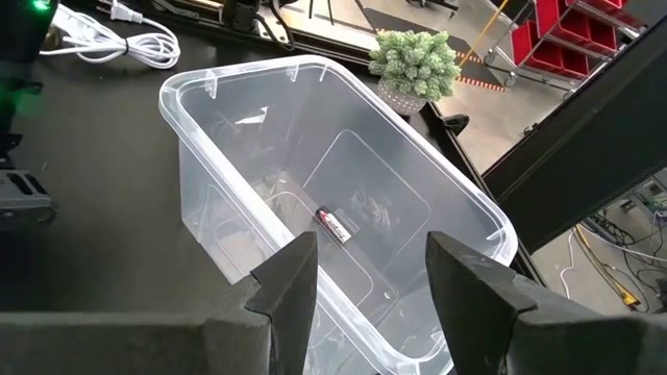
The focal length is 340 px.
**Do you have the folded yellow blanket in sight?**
No

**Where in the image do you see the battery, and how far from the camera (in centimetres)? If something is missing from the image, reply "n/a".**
column 336, row 225, 39.4 cm

